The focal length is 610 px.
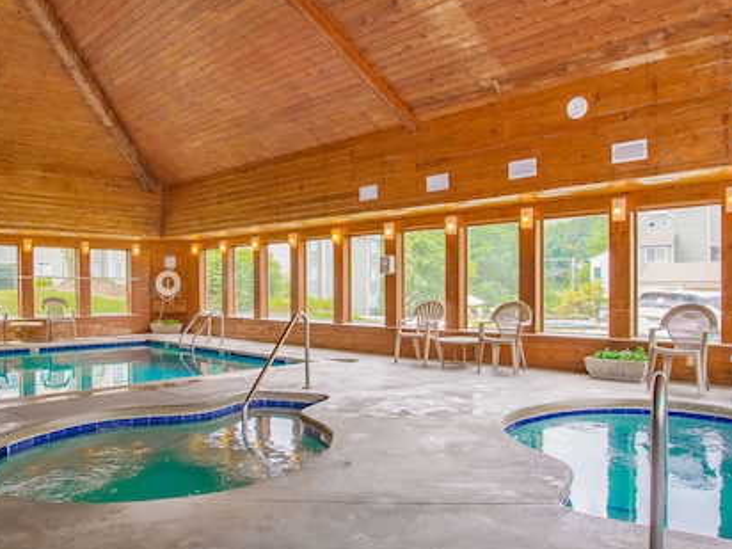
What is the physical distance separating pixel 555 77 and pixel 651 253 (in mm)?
2486

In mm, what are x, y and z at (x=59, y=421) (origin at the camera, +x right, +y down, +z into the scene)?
(-2543, 1217, 5127)

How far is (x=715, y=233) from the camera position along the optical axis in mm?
7128

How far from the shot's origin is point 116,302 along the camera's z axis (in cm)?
1424

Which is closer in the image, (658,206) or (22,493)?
(22,493)

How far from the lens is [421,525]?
2.95m

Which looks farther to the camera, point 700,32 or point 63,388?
point 63,388

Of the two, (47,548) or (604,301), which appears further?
(604,301)

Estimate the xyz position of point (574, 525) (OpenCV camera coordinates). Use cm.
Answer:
(97, 116, 294)

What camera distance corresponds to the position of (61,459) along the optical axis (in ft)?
15.2

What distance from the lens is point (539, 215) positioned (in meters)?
8.47

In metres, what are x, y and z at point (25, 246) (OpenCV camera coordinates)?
(-7.24, -0.61, 12.95)

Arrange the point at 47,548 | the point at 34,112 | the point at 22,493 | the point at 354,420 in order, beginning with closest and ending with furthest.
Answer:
the point at 47,548, the point at 22,493, the point at 354,420, the point at 34,112

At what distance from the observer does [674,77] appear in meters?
6.35

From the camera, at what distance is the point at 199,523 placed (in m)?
2.96

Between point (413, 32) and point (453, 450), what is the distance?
5.15 m

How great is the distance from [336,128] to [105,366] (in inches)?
211

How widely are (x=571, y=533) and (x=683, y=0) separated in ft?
17.1

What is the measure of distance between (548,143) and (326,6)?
320cm

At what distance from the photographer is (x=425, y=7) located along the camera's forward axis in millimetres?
6880

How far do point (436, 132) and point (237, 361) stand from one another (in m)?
5.04

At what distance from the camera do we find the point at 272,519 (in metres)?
2.99

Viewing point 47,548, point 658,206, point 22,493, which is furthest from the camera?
point 658,206
